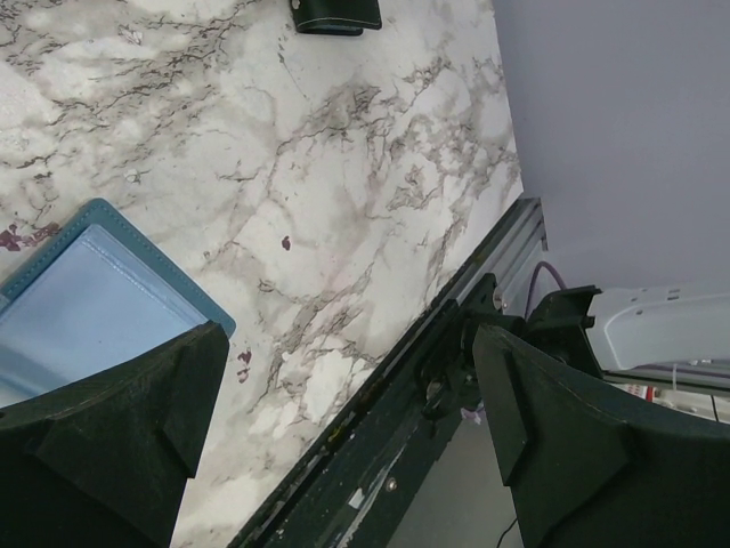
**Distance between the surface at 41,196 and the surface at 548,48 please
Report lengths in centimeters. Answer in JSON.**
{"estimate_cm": 60.0}

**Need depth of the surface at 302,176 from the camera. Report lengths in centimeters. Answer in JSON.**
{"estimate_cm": 31.3}

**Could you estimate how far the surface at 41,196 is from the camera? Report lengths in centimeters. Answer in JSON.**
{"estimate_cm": 19.2}

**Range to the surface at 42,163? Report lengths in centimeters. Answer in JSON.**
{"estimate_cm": 19.2}

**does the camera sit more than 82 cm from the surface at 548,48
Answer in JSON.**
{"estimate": false}

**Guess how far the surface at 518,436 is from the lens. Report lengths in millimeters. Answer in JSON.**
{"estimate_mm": 111}

